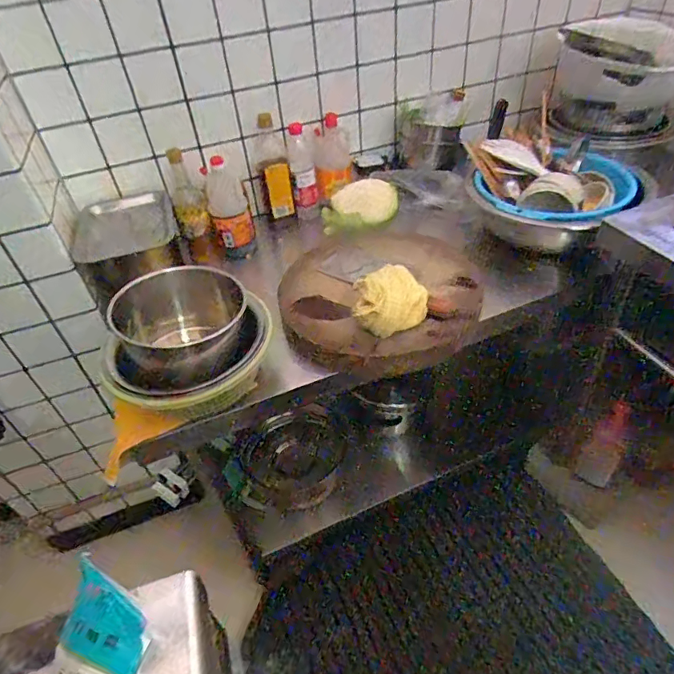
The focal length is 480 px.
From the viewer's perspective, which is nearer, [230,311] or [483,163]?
[230,311]

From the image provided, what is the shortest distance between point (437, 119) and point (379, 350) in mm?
809

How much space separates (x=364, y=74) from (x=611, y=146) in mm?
664

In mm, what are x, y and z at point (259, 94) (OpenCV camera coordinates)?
(-172, -539, 1065)

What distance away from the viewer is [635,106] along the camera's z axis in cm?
121.8

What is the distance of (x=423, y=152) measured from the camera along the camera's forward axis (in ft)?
3.951

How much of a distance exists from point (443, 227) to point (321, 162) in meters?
0.380

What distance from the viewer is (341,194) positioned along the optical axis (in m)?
1.110

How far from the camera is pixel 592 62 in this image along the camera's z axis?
1.088 metres

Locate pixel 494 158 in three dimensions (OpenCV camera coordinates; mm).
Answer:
(369, -421, 1124)

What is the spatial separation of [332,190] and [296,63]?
12.21 inches

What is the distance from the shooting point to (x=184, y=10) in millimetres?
991

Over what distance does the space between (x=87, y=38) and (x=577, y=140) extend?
3.670 feet

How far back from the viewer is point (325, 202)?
4.175ft

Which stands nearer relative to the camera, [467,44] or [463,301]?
[463,301]

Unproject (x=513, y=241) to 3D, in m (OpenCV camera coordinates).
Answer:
(0.378, -0.205, 1.025)

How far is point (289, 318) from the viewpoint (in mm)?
855

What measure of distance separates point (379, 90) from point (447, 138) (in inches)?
9.59

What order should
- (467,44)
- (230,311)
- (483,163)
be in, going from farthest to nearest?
(467,44) > (483,163) > (230,311)

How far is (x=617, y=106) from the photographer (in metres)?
1.194

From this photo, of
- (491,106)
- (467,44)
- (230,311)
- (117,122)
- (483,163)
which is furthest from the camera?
(491,106)

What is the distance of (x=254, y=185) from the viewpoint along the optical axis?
1.209m
